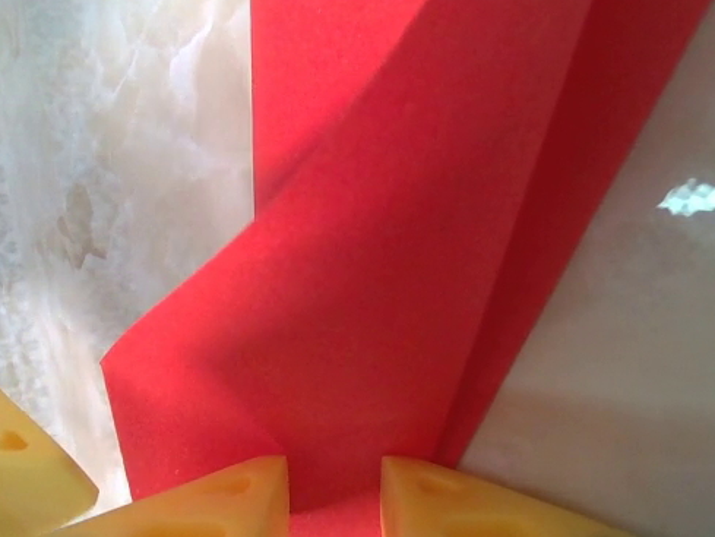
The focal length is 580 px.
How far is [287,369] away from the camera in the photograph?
0.096 m

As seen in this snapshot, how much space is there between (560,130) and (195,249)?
94 mm

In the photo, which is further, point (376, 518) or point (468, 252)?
point (376, 518)

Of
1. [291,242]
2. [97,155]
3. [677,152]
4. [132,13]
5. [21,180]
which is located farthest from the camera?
[21,180]

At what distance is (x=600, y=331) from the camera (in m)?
0.069

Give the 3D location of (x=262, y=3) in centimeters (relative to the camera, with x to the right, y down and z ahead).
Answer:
(-1.6, -4.5, 9.7)

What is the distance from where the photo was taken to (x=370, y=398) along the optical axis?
0.300 feet

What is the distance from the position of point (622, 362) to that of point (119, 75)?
0.139m

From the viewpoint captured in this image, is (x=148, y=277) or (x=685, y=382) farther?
(x=148, y=277)

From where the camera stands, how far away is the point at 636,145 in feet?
0.204

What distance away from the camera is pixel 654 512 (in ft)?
0.222

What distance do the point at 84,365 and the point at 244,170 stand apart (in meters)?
0.139

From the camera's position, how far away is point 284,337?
0.313ft

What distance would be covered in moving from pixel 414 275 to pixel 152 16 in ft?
0.314

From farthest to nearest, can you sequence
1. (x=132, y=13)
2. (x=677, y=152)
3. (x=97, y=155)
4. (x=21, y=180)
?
(x=21, y=180) > (x=97, y=155) > (x=132, y=13) > (x=677, y=152)

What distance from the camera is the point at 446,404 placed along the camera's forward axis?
8.6cm

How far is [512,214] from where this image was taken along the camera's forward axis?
0.072m

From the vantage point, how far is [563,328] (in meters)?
0.072

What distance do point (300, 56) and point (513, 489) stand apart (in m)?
0.073

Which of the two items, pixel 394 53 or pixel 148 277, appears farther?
pixel 148 277

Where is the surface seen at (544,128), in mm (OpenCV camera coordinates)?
(22, -16, 67)

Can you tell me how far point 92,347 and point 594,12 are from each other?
0.194 m

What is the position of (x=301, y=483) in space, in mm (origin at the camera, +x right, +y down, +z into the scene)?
(-10, 38, 100)
